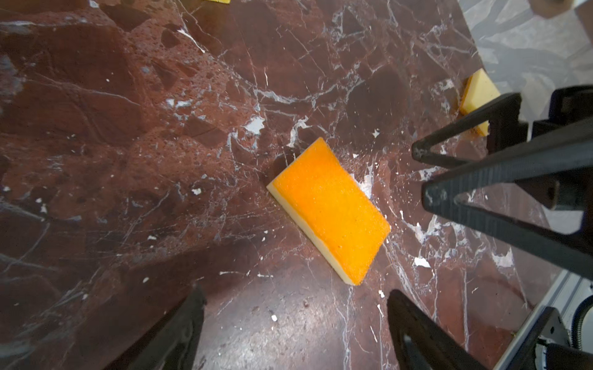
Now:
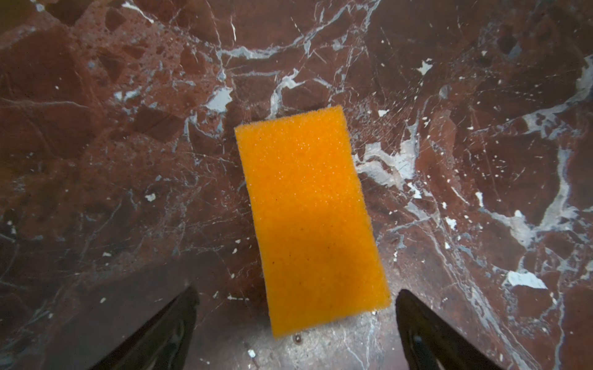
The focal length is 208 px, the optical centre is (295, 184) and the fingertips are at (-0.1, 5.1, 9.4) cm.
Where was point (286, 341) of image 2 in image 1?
[298, 306]
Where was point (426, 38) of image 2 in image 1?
[376, 116]
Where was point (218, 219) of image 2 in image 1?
[252, 214]
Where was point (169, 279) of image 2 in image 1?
[210, 260]
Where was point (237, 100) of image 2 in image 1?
[267, 128]
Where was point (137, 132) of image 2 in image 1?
[186, 135]
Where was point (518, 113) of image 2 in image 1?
[417, 168]
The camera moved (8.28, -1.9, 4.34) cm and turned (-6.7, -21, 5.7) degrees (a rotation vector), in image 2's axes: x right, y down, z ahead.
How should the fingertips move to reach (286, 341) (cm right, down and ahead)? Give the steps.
Match in image 1: (298, 306)
Lens distortion: small
Without the rotation = (298, 306) rotated by (6.7, 21, -5.7) degrees = (387, 279)
Disparity in x = 387 - 286 = 101 px
Pixels from centre = 387 - 295 = 92 px
Depth = (focal length * move right - pixels from centre * move ahead) / disparity = (208 * 8.28 - 92 * 4.34) / 101 = (1722.24 - 399.28) / 101 = 1322.96 / 101 = 13.1 cm
Right of the camera: about -0.6 cm
Down from the camera: about 9.3 cm
From the fingertips = (right, down, depth) - fingertips = (-0.6, 9.3, 13.1) - (-0.1, 5.1, 9.4) = (-0.5, 4.2, 3.7) cm
Between the fingers? no
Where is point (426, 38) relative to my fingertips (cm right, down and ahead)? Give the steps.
Match in image 1: (376, 116)
Lens distortion: small
Without the rotation = (376, 116) rotated by (6.7, 21, -5.7) degrees = (481, 50)
Disparity in x = 481 - 426 = 55 px
Pixels from centre = 481 - 295 = 186 px
Depth = (focal length * move right - pixels from centre * move ahead) / disparity = (208 * 8.28 - 186 * 4.34) / 55 = (1722.24 - 807.24) / 55 = 915 / 55 = 16.6 cm
Right of the camera: about 10.5 cm
Down from the camera: about -11.0 cm
From the fingertips = (right, down, depth) - fingertips = (10.5, -11.0, 16.6) - (-0.1, 5.1, 9.4) = (10.6, -16.1, 7.2) cm
Between the fingers? no
